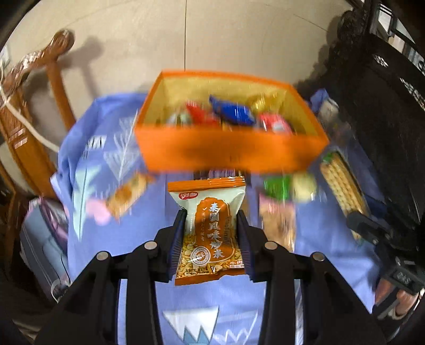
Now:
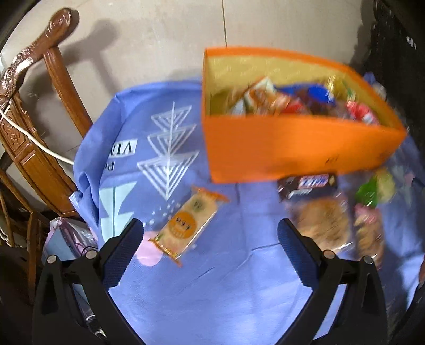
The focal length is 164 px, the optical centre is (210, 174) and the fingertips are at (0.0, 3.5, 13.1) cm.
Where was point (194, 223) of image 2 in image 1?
[130, 194]
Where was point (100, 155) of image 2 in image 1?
[78, 146]
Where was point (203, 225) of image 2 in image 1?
[137, 197]
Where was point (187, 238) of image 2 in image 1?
[124, 203]
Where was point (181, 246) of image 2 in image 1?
[120, 208]
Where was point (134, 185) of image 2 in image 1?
[99, 169]
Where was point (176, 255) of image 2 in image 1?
[117, 213]
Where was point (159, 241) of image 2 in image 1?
[108, 203]
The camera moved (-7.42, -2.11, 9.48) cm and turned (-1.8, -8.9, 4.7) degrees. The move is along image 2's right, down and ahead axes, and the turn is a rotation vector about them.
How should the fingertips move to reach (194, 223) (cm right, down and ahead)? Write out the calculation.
Match in image 1: (130, 194)
Lens distortion: too large to triangulate
Depth ≈ 17.7 cm
Right of the camera ≈ -1.8 cm
Down from the camera ≈ 5.5 cm
From the fingertips = (right, down, depth) - fingertips = (-1.8, 5.5, 17.7) - (0.0, 3.5, 13.1) = (-1.8, 2.0, 4.6) cm
Between the fingers? no
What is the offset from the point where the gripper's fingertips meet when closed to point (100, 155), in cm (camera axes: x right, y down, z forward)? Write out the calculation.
Match in image 1: (78, 146)
Lens distortion: too large to triangulate
Depth ≈ 24.7 cm
Right of the camera ≈ -20.1 cm
Down from the camera ≈ -3.6 cm
From the fingertips = (right, down, depth) - fingertips = (-20.1, -3.6, 24.7) - (0.0, 3.5, 13.1) = (-20.1, -7.1, 11.6) cm
Between the fingers? no
